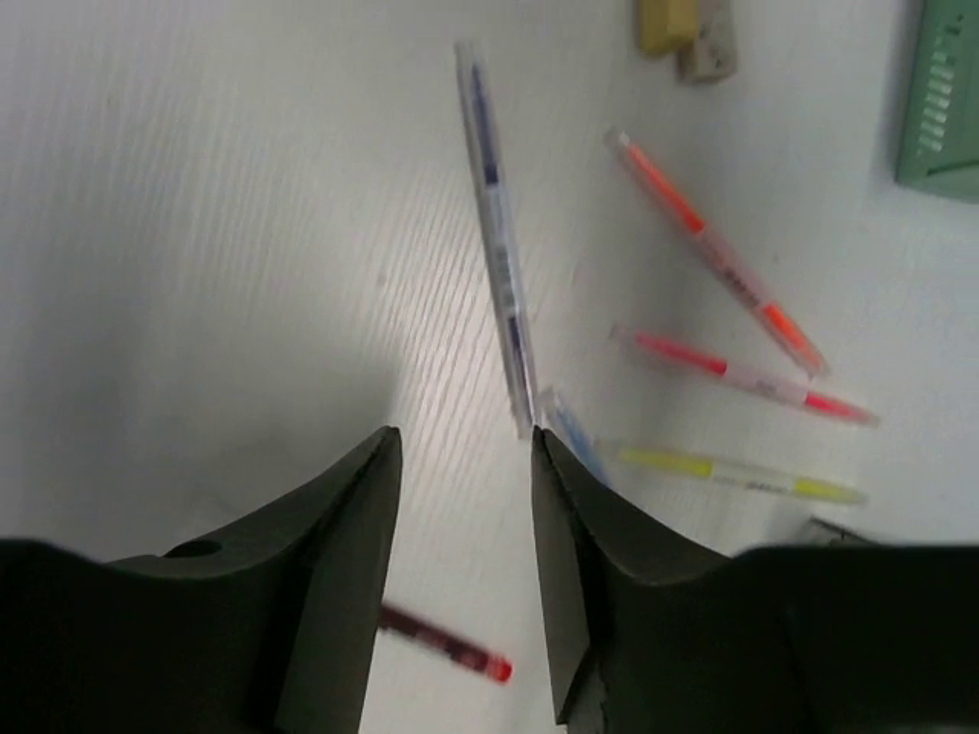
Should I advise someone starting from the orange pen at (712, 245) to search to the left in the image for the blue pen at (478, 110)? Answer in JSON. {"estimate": "yes"}
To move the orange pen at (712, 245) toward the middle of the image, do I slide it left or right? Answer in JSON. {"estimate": "left"}
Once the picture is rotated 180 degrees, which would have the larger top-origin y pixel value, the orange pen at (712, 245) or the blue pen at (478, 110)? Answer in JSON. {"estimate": "the blue pen"}
